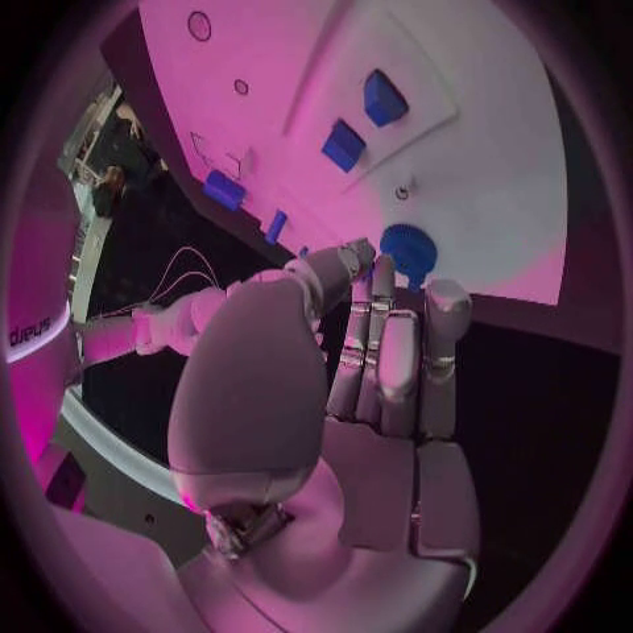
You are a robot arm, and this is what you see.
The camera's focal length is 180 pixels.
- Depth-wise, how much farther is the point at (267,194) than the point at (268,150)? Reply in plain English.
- In this image, the point at (267,194) is behind the point at (268,150) by roughly 7.7 centimetres.
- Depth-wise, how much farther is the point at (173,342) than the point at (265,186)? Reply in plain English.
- In this image, the point at (173,342) is behind the point at (265,186) by roughly 12.5 centimetres.
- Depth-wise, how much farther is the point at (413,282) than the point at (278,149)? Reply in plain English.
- In this image, the point at (413,282) is behind the point at (278,149) by roughly 4.2 centimetres.
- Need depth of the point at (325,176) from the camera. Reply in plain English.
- The camera is separated from the point at (325,176) by 14.3 centimetres.
